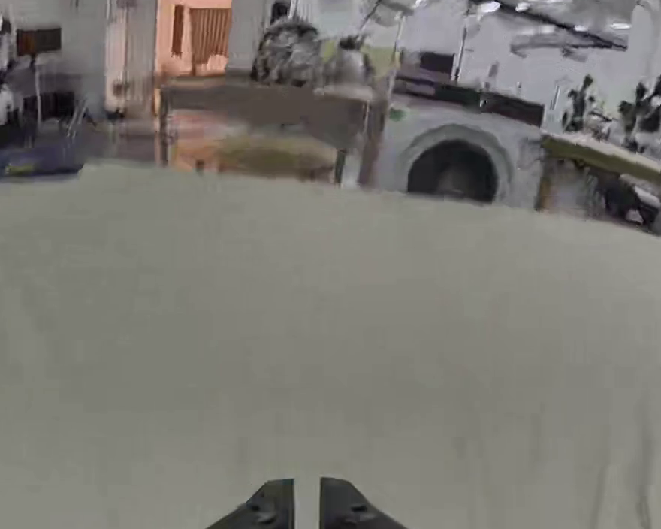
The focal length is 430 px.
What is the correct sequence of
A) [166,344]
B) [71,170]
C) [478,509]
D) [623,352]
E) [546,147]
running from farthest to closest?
[546,147], [71,170], [623,352], [166,344], [478,509]

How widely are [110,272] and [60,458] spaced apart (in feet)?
0.919

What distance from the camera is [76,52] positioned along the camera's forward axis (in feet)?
15.313

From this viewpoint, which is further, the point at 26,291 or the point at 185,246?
the point at 185,246

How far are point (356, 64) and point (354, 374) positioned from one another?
18.835ft

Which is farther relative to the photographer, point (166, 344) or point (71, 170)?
point (71, 170)

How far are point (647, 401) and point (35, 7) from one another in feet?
20.862

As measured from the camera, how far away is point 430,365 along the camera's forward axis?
427 millimetres

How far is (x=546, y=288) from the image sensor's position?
0.633 metres

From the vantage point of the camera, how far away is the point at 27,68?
12.756 feet

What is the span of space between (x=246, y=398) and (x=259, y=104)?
1.329 metres

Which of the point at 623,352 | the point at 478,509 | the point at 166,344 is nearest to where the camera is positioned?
the point at 478,509

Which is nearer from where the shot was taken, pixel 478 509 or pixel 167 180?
pixel 478 509

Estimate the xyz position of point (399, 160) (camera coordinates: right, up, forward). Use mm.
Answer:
(244, 368, 1476)

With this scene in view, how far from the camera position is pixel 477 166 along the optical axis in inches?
58.86

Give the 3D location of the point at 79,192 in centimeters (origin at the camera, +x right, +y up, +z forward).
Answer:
(-47.3, 14.4, 71.7)

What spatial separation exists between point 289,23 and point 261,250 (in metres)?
1.267

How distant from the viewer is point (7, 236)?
0.515 m

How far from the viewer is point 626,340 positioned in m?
0.522

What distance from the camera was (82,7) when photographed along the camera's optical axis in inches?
174.38

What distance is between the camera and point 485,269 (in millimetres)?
662

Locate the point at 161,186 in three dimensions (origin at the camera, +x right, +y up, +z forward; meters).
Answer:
(-0.339, 0.161, 0.812)

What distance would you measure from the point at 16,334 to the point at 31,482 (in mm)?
182
